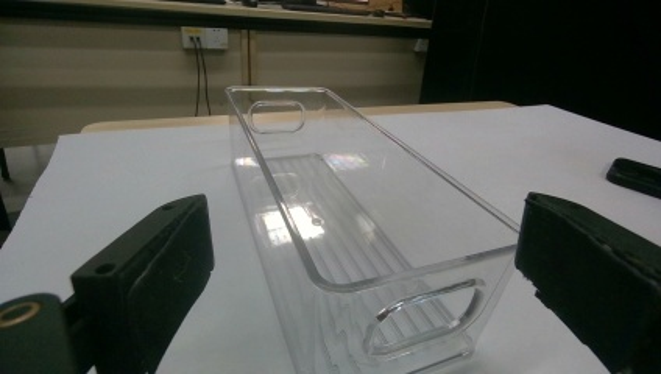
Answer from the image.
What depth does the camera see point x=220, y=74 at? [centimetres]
Somewhere near 143.5 cm.

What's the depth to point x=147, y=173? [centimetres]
31.3 cm from the camera.

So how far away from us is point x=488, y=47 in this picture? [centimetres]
That's 141.0 cm.

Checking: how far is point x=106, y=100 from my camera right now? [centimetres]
About 129.1 cm.

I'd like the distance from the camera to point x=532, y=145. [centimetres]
Close to 46.4 cm.

